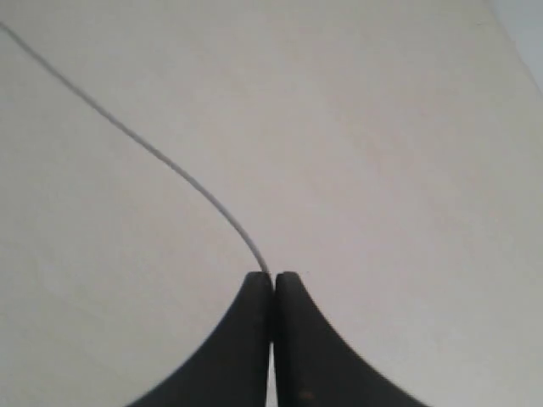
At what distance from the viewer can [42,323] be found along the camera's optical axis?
0.231 metres

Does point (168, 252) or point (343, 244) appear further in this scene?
point (343, 244)

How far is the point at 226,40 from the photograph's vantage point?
25.9 centimetres

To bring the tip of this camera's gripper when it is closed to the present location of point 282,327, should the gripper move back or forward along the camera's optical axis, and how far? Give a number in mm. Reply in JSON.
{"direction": "back", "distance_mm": 29}

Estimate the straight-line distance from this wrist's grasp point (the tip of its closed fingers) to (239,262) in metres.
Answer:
0.149

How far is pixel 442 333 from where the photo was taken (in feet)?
1.049

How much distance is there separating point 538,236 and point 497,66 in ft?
0.475

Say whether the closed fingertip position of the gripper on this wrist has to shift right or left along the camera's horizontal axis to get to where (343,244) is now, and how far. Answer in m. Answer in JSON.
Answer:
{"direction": "right", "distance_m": 0.051}

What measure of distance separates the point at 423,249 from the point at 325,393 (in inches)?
10.70

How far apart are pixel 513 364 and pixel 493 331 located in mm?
37

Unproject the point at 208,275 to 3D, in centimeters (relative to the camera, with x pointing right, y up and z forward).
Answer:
(-3.9, -5.5, 26.0)

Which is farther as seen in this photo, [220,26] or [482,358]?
[482,358]

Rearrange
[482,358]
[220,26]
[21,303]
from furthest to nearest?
1. [482,358]
2. [220,26]
3. [21,303]

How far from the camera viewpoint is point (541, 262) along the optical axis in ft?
1.158

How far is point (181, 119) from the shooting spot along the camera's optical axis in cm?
25.2

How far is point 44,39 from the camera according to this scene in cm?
22.5

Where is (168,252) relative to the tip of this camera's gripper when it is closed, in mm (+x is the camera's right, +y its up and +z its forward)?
(-61, -7, 132)

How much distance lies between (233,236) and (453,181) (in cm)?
17.7

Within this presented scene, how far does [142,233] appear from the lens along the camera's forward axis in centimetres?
24.7

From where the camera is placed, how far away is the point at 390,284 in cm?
30.4

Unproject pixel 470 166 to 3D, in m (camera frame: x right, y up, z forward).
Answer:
(0.155, 0.016, 0.327)

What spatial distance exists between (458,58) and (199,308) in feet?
0.855

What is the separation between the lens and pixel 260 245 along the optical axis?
0.271m

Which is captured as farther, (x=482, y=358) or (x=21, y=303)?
(x=482, y=358)

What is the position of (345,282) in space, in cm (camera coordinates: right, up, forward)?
(5.3, -6.7, 29.2)

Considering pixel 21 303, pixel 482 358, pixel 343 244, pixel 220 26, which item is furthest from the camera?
pixel 482 358

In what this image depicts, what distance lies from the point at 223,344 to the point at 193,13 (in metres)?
0.221
